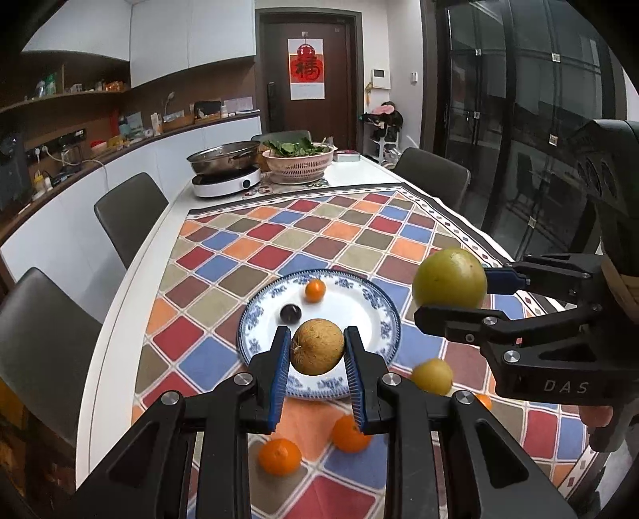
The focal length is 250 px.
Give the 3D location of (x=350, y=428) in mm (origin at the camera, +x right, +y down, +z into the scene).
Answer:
(31, 146, 193)

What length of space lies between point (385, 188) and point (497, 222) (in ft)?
3.473

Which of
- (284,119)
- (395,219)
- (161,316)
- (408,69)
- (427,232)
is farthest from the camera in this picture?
(284,119)

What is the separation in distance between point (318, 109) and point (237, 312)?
2.307 metres

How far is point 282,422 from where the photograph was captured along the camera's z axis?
0.745 feet

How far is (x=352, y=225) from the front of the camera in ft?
1.798

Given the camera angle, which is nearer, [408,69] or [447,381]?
[447,381]

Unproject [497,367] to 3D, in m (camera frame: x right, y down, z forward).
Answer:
(0.074, 0.039, 0.075)

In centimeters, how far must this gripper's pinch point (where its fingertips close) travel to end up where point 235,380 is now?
5.8

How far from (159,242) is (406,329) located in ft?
1.951

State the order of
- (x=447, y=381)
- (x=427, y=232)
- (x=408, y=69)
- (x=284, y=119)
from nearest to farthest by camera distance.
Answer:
(x=447, y=381)
(x=427, y=232)
(x=408, y=69)
(x=284, y=119)

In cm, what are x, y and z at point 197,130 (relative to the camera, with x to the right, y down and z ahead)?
(-90.1, -106.6, 147.1)

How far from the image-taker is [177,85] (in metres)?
1.345

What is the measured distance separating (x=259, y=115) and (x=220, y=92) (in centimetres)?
45.4

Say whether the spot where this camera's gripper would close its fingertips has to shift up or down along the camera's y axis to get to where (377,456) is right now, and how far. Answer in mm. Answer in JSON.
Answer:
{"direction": "down", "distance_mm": 152}

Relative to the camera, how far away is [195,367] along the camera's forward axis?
0.911 ft

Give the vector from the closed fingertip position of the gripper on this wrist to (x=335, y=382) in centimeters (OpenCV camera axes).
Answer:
(2.1, 8.9, 12.4)

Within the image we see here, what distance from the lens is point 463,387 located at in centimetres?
23.9

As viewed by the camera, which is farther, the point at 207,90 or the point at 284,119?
the point at 284,119

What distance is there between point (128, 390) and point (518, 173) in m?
1.759

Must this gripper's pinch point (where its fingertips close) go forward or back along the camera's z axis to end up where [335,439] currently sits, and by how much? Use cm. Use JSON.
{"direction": "forward", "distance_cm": 6.2}

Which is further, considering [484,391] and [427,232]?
[427,232]

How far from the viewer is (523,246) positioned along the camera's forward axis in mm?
1067

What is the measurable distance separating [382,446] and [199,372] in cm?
23.6

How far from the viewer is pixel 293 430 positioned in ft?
0.722

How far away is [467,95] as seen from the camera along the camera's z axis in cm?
115.1

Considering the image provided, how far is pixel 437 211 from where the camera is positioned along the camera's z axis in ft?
2.008
